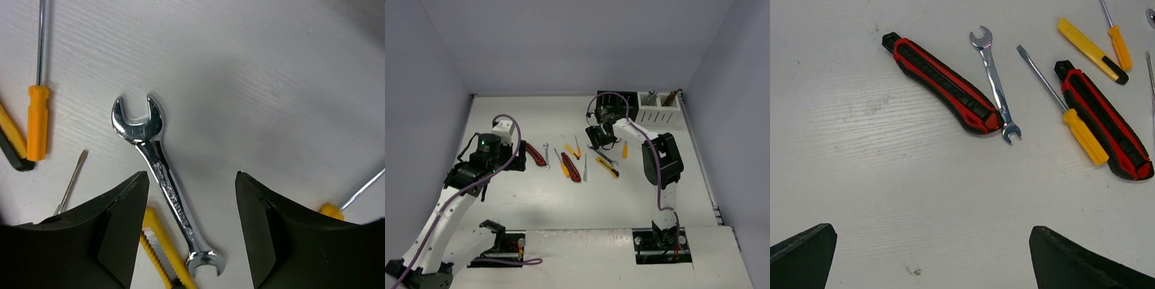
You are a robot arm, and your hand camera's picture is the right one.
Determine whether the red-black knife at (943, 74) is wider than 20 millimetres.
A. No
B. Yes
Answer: B
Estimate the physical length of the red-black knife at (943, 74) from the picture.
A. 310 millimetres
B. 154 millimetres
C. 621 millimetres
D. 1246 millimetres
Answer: B
